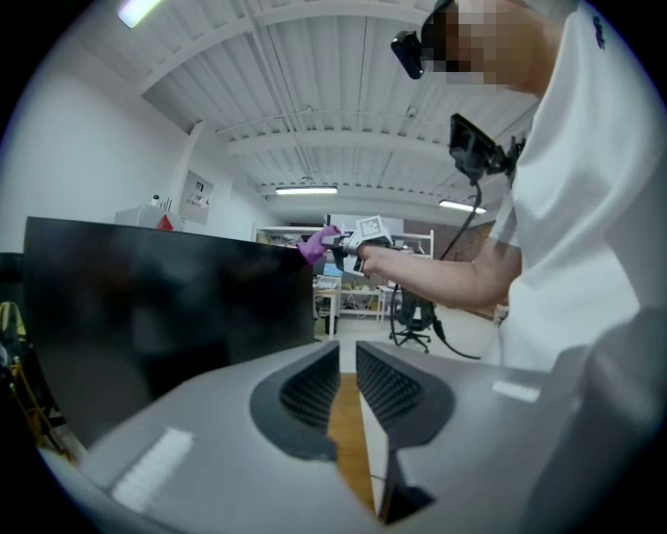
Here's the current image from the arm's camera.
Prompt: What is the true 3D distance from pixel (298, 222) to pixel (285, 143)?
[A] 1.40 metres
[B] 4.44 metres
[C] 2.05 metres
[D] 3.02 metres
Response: [D] 3.02 metres

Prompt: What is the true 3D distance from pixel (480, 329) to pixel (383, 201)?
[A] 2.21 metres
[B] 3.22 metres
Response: [B] 3.22 metres

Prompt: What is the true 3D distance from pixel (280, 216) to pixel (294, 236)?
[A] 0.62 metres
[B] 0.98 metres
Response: [B] 0.98 metres

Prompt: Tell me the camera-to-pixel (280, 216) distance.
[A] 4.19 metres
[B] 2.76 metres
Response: [A] 4.19 metres

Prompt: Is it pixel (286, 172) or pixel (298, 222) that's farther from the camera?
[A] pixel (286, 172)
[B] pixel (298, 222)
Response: [B] pixel (298, 222)

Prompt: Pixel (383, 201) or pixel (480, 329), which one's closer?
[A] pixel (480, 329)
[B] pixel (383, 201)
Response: [A] pixel (480, 329)

